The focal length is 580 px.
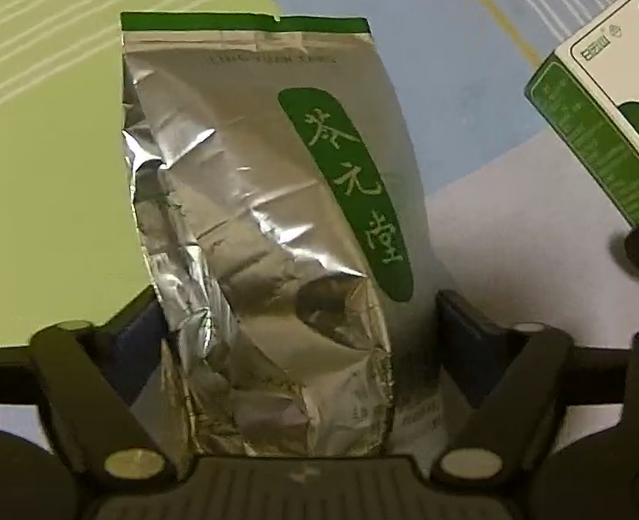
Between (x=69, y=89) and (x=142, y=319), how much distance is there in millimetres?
103

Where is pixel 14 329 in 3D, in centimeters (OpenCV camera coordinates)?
(-9.7, 2.5, 16.5)

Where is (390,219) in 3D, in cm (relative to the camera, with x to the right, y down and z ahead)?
(1.6, -0.9, 13.2)

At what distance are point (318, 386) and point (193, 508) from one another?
6.3 cm

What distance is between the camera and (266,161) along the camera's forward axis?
0.412 ft

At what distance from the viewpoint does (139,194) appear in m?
0.129

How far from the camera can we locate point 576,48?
15.5 cm

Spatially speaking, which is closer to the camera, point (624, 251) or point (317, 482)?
point (317, 482)

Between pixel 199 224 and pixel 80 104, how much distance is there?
0.292 ft

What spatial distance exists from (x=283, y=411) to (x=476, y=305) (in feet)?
0.251

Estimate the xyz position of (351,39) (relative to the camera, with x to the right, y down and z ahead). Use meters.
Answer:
(0.010, -0.063, 0.157)

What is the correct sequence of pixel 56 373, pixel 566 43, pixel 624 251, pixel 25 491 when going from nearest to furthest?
pixel 25 491, pixel 56 373, pixel 566 43, pixel 624 251

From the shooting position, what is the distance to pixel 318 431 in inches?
4.81

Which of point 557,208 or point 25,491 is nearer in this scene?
point 25,491

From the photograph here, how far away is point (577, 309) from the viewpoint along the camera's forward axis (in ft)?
0.565

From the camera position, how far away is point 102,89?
0.590ft

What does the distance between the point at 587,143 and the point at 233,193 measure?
0.119m

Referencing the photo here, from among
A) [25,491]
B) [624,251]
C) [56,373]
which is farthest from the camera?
[624,251]

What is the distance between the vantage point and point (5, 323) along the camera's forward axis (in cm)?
16.5

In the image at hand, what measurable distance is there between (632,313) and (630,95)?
0.072m

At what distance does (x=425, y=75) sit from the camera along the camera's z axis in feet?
0.606

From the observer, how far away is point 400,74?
18.5cm
